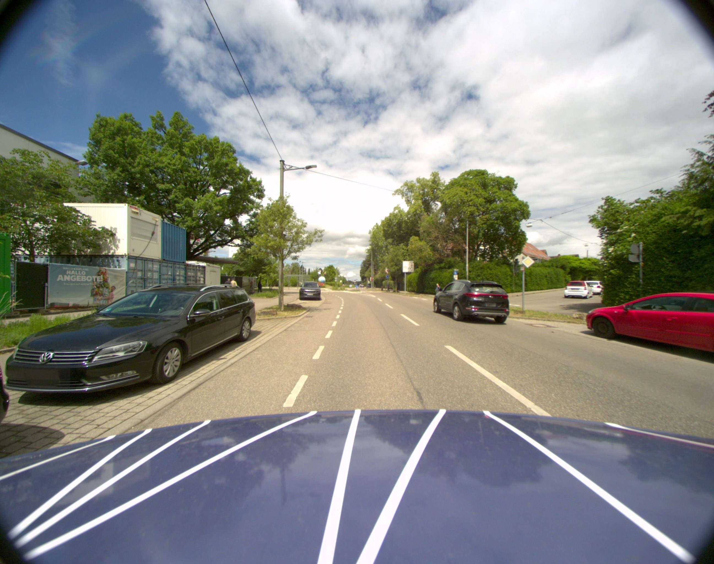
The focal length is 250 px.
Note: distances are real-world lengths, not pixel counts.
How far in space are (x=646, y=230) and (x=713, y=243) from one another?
89.3 inches

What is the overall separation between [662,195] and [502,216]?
1741 centimetres

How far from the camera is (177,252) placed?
17686 millimetres

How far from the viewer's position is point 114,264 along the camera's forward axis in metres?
13.6

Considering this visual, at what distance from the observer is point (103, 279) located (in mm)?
12316

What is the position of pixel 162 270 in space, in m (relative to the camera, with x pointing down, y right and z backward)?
(-0.95, -12.75, -16.35)

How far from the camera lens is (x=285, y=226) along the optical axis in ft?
38.7

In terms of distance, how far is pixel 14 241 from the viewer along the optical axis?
381 inches

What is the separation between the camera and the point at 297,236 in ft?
40.8

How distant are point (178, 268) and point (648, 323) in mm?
23028

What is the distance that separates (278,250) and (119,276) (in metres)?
8.54

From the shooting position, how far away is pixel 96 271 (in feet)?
39.4

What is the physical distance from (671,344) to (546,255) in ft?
257

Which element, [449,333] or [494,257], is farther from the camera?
[494,257]

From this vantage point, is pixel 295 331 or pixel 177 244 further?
pixel 177 244

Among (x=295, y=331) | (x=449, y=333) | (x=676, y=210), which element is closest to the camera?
(x=449, y=333)

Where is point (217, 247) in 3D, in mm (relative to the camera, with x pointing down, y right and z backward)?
(-4073, -15258, -27107)

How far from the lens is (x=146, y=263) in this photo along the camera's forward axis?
49.1 ft

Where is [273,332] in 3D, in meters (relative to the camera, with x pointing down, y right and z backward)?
(1.61, -2.88, -8.50)

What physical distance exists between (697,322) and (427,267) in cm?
3072

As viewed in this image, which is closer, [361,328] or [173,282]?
[361,328]

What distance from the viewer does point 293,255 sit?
1272cm

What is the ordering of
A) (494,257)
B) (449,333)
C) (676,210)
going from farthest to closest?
(494,257) → (676,210) → (449,333)
